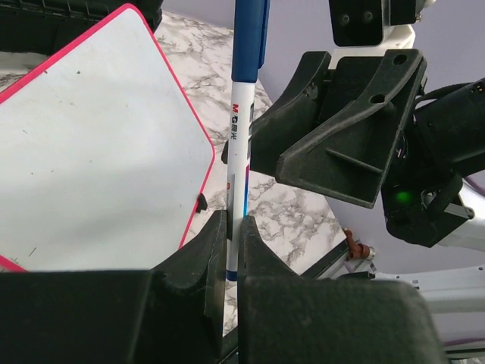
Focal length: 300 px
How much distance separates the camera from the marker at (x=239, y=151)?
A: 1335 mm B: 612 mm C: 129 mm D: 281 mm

C

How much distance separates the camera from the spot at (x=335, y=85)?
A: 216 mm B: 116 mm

A

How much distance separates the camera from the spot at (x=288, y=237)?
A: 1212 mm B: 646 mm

B

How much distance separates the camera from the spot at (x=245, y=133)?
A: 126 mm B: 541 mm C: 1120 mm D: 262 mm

A

